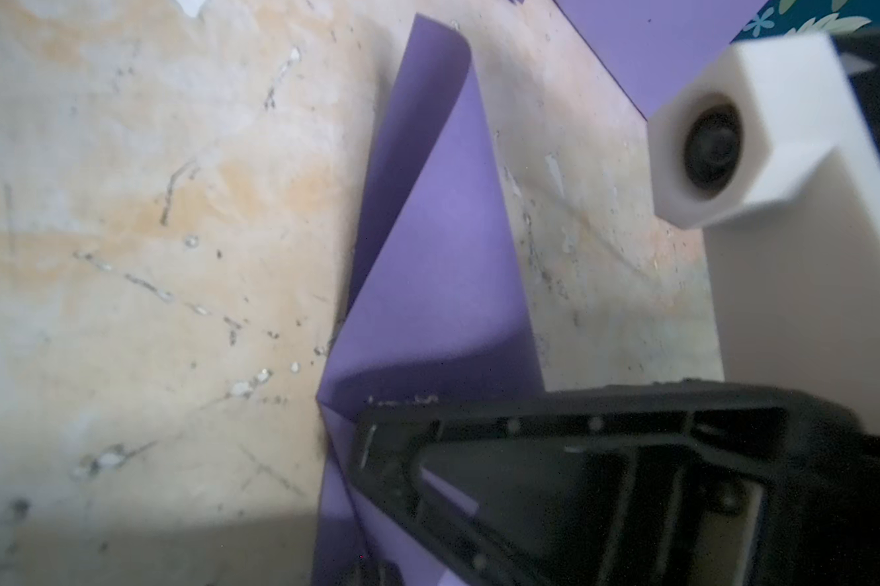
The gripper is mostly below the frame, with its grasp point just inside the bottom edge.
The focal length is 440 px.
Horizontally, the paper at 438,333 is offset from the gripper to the right.
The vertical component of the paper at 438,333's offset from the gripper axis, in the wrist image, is 4.1 cm up.
